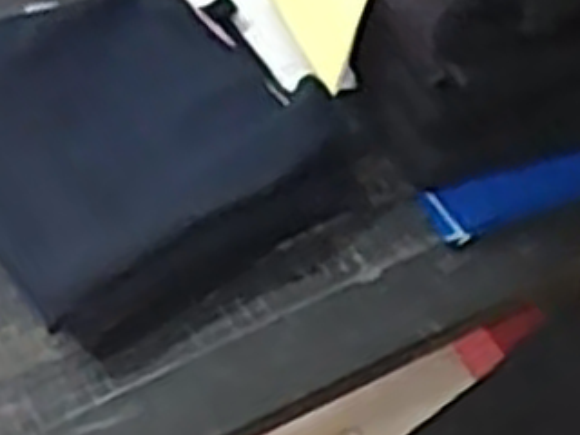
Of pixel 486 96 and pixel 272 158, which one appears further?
pixel 272 158

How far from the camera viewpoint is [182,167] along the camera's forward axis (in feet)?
2.430

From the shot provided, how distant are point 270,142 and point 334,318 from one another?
10.6cm

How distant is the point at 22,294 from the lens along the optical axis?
0.732 metres

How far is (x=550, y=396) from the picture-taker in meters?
0.623

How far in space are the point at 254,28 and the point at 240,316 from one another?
219 mm

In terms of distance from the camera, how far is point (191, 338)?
705 mm

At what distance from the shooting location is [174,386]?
2.252ft

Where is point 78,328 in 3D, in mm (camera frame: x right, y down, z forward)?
(-107, 57, 695)

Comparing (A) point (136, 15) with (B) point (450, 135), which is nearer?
(B) point (450, 135)

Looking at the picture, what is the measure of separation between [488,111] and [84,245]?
0.219m

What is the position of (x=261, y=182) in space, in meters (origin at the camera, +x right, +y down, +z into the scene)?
(-0.015, -0.019, 0.731)

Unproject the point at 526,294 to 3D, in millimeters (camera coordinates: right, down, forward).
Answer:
(124, 40, 708)

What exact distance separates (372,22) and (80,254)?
0.631ft

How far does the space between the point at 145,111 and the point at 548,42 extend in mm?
238

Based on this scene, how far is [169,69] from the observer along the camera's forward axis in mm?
763

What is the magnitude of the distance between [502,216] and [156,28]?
0.222m

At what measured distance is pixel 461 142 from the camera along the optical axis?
69.4cm

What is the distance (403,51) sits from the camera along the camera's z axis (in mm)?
672

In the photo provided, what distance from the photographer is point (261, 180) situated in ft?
2.397

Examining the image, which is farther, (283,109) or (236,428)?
(283,109)
